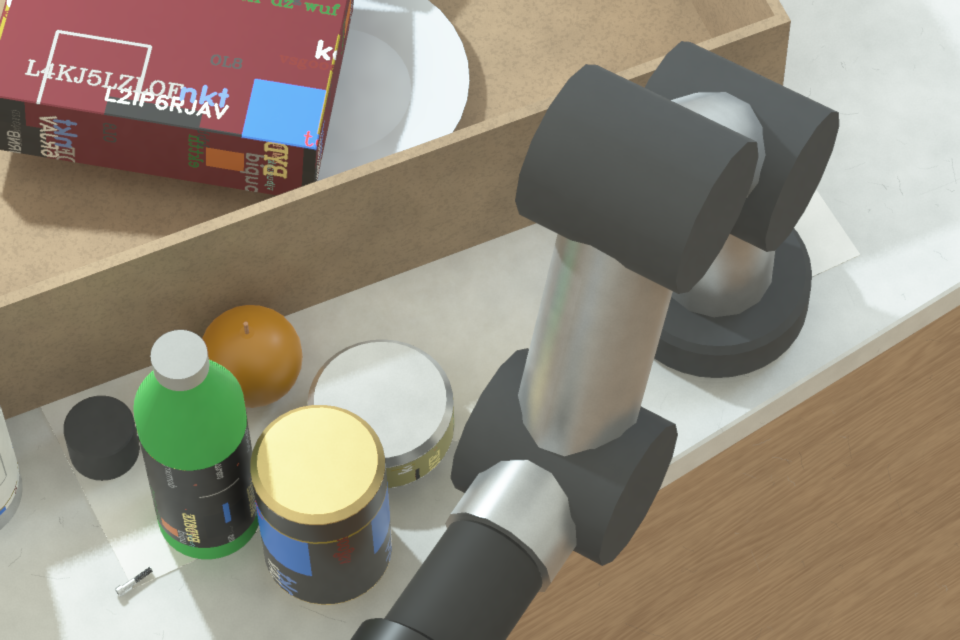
the spot at pixel column 406, row 445 distance from viewpoint: 1.82 m.
the bolt @ column 132, row 582 distance from viewpoint: 1.81 m.
the can @ column 322, row 504 distance from viewpoint: 1.72 m.
the bottle @ column 196, row 449 distance from viewpoint: 1.71 m.
the spot at pixel column 275, row 255 distance from viewpoint: 1.85 m.
